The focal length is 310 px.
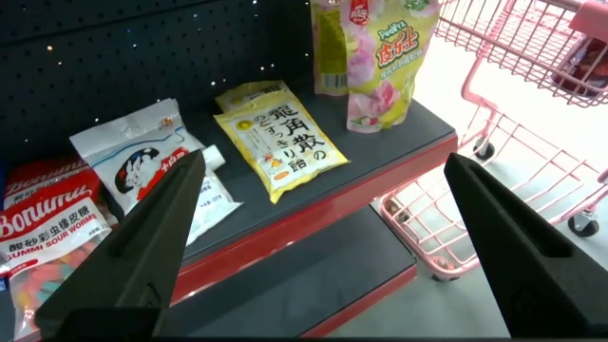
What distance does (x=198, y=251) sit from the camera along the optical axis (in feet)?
1.217

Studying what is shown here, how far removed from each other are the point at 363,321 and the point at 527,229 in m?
0.778

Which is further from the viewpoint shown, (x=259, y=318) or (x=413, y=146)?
(x=259, y=318)

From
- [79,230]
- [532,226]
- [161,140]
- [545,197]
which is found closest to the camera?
[532,226]

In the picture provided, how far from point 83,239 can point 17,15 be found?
0.272 m

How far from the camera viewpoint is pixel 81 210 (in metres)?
0.353

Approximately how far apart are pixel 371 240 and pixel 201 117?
53.2 centimetres

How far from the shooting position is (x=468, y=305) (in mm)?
828

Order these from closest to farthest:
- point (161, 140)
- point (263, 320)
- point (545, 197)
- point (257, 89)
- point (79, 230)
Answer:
1. point (79, 230)
2. point (161, 140)
3. point (257, 89)
4. point (263, 320)
5. point (545, 197)

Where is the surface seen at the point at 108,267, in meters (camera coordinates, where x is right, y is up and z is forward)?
(-0.046, -0.021, 0.074)

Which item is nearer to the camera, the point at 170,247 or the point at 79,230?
the point at 170,247

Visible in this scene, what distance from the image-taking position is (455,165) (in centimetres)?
11.8

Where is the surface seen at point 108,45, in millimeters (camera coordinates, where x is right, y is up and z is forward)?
(-268, 182, 426)

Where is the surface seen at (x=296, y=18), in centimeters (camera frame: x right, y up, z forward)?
(-1.1, 28.0, 54.6)

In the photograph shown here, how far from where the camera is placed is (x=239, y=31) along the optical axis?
510 millimetres

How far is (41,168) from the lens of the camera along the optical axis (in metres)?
0.450

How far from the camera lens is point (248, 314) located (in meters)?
0.697

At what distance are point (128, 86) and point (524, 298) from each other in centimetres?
53.8

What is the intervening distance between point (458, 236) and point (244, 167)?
78.2cm

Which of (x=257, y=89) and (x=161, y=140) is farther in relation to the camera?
(x=257, y=89)

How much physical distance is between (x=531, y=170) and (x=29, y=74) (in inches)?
57.91

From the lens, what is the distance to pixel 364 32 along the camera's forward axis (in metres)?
0.412

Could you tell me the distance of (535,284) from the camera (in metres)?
0.078
